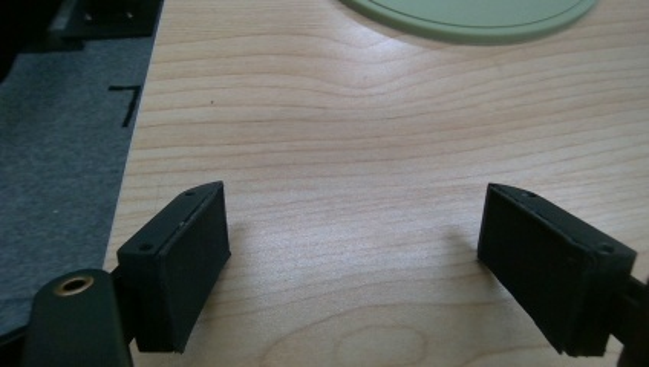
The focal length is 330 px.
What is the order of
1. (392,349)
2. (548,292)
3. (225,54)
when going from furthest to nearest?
(225,54), (392,349), (548,292)

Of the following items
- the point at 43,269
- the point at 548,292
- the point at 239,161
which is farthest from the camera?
the point at 43,269

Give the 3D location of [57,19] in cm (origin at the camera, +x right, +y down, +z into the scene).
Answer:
(-88.7, -54.8, 109.5)

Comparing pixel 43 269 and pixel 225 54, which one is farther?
pixel 43 269

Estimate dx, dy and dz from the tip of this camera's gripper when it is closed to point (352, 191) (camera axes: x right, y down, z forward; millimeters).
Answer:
(0, -5, -1)

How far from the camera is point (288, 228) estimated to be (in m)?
0.106

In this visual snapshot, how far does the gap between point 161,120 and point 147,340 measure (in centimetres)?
8.6

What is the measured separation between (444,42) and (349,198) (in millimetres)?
90

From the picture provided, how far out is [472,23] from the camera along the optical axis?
0.148 meters

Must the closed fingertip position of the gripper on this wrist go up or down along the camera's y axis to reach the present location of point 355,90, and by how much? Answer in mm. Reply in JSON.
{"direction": "up", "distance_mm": 45}

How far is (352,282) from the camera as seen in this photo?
98 millimetres

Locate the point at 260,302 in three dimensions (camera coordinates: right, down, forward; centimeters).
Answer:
(-1.8, 3.4, 9.5)

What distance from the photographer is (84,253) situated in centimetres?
73.2

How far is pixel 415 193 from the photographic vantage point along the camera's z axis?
11.2 centimetres

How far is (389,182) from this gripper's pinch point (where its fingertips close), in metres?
0.015

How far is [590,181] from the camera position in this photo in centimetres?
11.5

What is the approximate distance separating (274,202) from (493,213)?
0.213ft

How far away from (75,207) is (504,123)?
3.076 ft

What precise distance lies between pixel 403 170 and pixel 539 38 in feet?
0.325

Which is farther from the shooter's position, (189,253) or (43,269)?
(43,269)

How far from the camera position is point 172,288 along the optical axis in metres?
0.064

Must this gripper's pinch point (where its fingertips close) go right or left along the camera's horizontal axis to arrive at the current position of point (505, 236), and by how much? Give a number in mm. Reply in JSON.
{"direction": "right", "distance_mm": 34}

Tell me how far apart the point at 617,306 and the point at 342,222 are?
68 millimetres

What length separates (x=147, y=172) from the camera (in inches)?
4.52

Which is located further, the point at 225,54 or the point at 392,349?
the point at 225,54

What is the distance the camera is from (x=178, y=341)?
0.216 feet

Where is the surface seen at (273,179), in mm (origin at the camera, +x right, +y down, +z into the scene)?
(-18, -1, 114)
